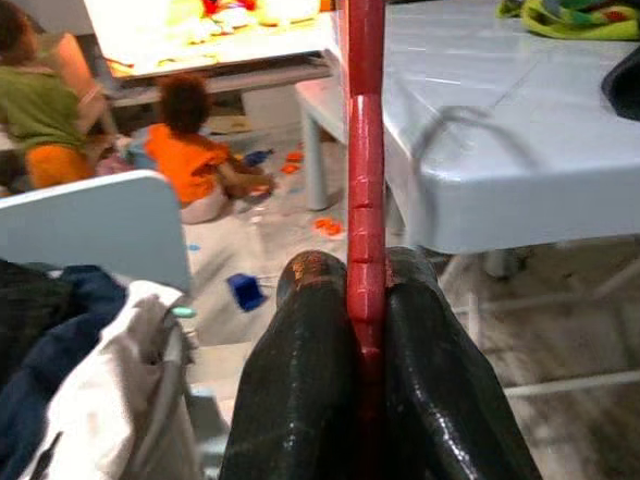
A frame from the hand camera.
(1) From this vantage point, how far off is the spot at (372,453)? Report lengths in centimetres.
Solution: 6.7 cm
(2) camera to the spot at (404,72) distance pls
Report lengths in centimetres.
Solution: 40.2 cm
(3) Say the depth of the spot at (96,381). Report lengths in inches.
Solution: 10.9 in
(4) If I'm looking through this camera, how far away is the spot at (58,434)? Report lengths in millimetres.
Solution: 262 mm
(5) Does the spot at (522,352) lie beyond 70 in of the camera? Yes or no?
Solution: no
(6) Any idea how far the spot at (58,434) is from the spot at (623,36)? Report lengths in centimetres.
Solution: 57.7 cm
